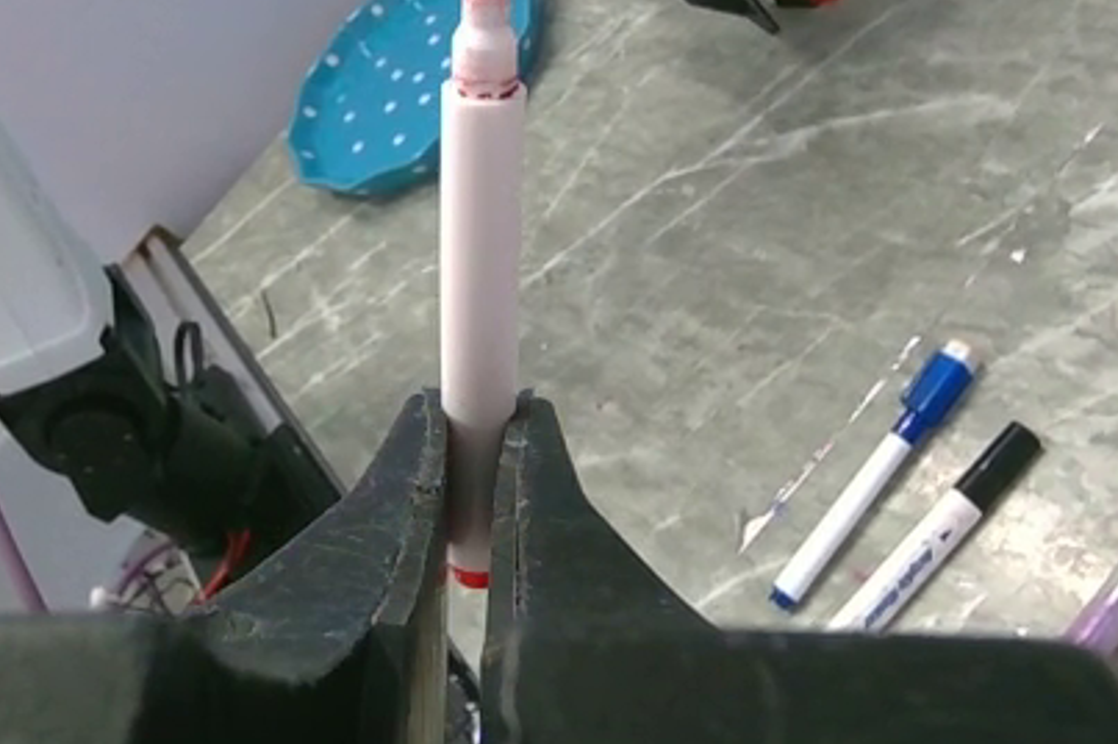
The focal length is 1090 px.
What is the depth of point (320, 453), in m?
0.56
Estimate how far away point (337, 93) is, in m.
0.74
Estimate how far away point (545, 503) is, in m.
0.10
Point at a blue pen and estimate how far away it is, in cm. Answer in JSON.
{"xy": [947, 376], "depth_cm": 37.2}
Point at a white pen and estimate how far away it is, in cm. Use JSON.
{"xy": [484, 93], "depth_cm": 11.3}
